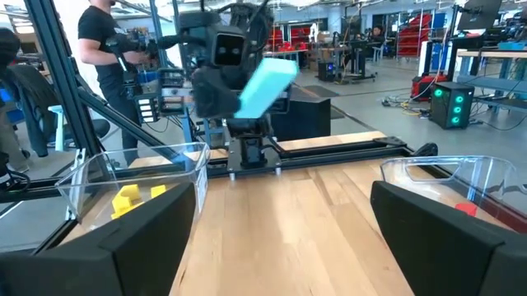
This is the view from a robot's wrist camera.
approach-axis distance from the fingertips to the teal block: 184 millimeters
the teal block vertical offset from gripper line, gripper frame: 28 millimeters up
